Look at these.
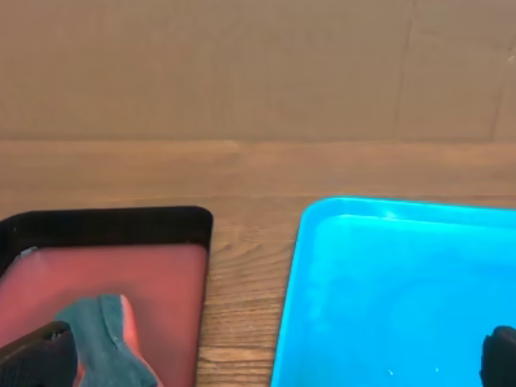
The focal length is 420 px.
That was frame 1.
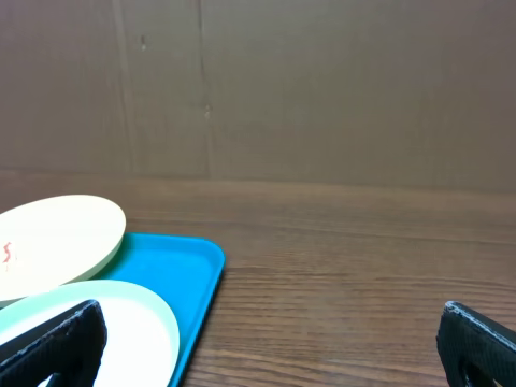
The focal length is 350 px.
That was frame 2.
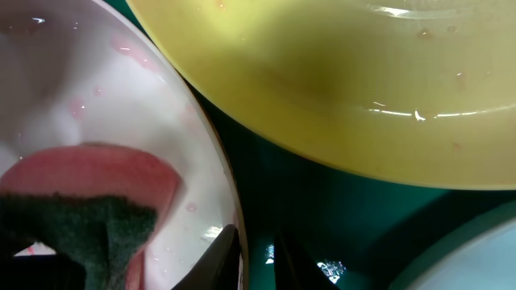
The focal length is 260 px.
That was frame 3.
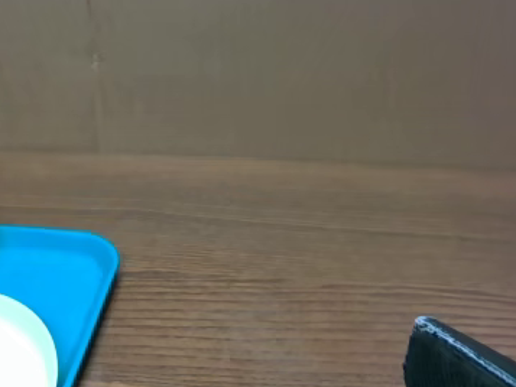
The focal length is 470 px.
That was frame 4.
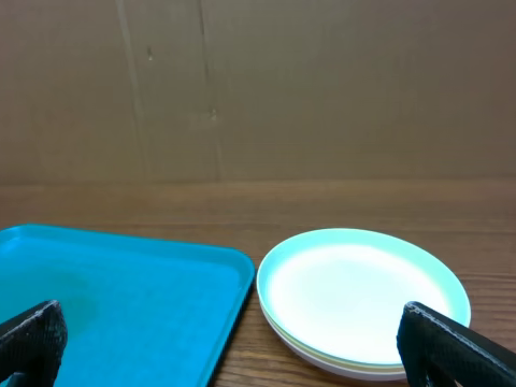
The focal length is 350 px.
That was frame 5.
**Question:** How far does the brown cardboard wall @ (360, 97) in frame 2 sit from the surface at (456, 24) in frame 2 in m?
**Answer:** Roughly 0.163 m

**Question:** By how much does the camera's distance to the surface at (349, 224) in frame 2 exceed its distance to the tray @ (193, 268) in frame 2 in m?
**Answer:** Roughly 0.081 m

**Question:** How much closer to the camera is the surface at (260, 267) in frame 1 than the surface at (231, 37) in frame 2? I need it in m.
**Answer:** 0.174 m

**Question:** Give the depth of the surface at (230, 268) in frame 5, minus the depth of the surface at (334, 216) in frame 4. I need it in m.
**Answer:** -0.100 m

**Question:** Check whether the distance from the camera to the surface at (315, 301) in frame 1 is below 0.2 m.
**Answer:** No

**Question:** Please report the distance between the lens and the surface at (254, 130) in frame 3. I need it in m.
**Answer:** Roughly 0.070 m

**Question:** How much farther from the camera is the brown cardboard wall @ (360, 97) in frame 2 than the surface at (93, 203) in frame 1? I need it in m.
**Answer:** 0.077 m

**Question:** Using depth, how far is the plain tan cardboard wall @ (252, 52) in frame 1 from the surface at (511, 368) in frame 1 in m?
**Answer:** Roughly 0.530 m

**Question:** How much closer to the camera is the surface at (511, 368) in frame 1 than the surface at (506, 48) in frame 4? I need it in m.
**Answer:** 0.491 m

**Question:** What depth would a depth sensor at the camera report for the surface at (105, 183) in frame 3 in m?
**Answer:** Roughly 0.095 m

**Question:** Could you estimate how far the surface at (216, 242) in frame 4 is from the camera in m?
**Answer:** Roughly 0.447 m

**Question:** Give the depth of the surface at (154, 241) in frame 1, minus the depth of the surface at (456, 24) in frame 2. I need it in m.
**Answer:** -0.090 m

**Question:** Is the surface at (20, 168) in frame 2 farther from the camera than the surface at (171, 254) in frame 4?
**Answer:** Yes

